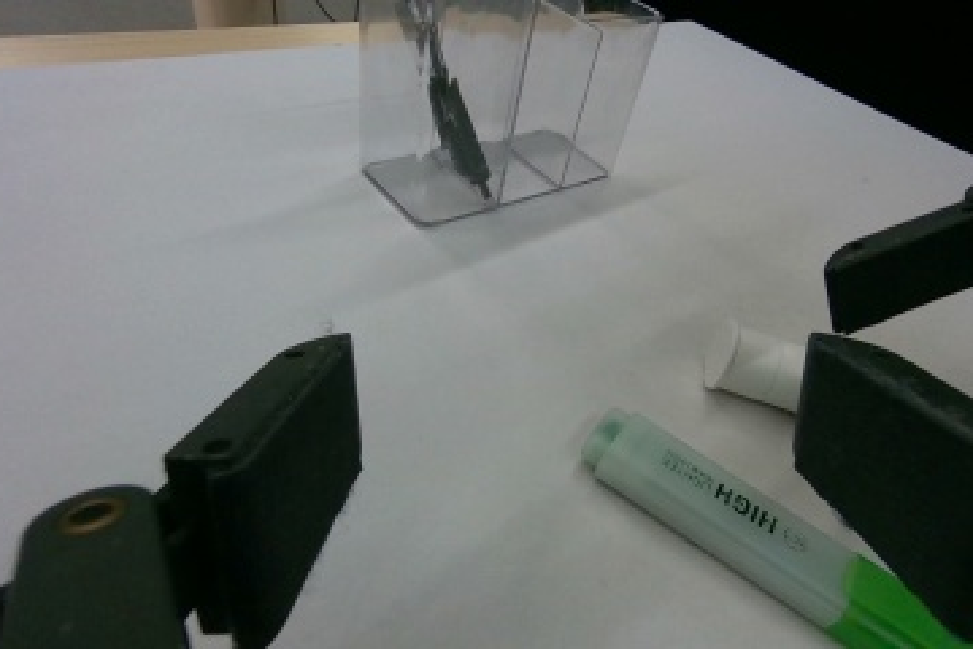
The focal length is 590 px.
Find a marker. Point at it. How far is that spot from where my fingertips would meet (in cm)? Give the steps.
Where the fingertips would meet: at (582, 363), depth ~ 11.4 cm
Marker: at (817, 574), depth ~ 15.8 cm
Ahead = object depth - fingertip depth = 15.8 - 11.4 = 4.4 cm
Right of the fingertips ~ 6.8 cm
Down from the fingertips ~ 6.0 cm
Total distance = sqrt(ahead**2 + right**2 + down**2) = sqrt(4.4**2 + 6.8**2 + 6.0**2) = 10.1 cm
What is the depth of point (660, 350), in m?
0.233
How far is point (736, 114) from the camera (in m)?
0.444
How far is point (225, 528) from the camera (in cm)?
6.3
